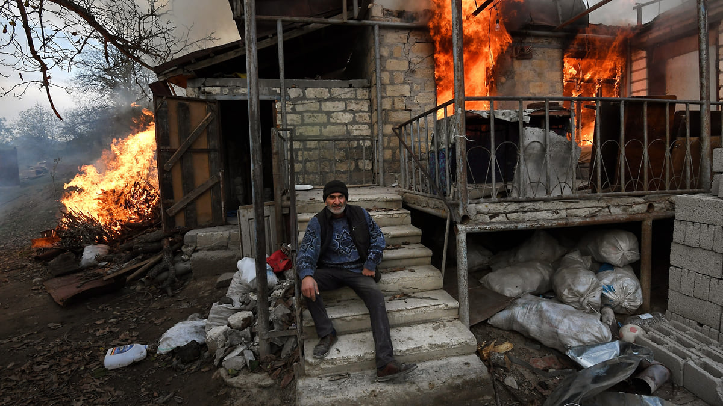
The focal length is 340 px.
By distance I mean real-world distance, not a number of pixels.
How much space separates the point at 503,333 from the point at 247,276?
12.0ft

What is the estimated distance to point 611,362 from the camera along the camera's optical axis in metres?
3.15

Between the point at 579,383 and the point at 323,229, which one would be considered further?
the point at 323,229

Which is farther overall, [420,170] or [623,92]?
[623,92]

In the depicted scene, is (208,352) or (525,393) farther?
(208,352)

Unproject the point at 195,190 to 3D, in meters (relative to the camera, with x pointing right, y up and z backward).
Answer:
(-3.51, 0.27, -7.24)

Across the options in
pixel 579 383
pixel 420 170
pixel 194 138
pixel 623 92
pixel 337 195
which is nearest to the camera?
pixel 579 383

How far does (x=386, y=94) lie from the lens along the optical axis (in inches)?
315

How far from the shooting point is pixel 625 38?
1015 cm

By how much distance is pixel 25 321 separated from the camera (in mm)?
5375

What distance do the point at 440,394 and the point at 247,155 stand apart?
1058cm

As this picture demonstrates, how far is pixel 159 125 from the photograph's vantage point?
686cm

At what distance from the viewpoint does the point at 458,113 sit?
3.80 metres

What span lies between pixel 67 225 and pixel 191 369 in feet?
24.2

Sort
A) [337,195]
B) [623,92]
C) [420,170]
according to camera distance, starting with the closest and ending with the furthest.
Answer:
[337,195], [420,170], [623,92]

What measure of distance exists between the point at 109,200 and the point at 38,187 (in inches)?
592

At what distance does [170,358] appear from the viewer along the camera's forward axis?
4.17 m

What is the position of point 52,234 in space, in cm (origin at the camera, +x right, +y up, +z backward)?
(-881, -91, -977)

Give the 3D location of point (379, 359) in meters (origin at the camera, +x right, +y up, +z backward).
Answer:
(0.17, -1.47, -3.21)

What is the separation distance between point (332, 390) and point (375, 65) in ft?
22.4

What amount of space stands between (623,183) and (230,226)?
6919 millimetres

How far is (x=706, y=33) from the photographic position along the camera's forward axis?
452 cm

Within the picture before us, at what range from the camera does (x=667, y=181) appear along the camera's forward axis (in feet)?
15.2
